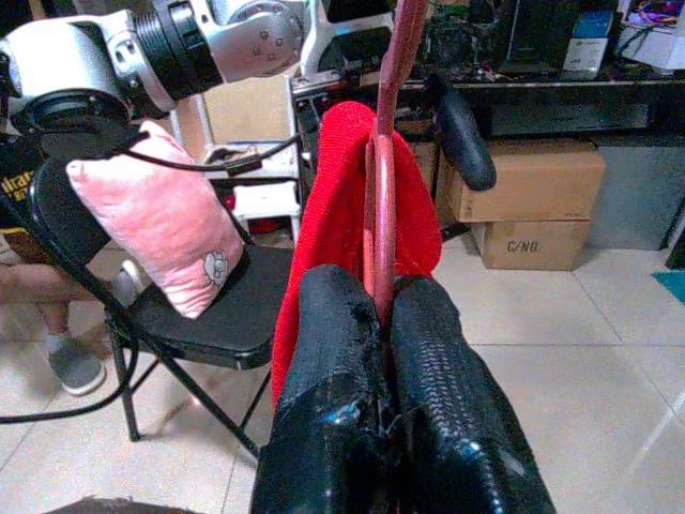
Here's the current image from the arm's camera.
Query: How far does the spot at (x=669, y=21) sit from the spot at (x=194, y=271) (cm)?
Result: ~147.2 cm
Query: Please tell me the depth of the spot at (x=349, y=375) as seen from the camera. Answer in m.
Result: ~0.061 m
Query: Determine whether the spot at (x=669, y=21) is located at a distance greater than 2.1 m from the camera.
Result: No
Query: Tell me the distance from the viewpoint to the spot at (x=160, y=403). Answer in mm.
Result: ~1166 mm
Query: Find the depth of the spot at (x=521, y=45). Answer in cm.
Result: ~116.6 cm
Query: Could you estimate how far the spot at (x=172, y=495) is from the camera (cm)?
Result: ~96.7 cm
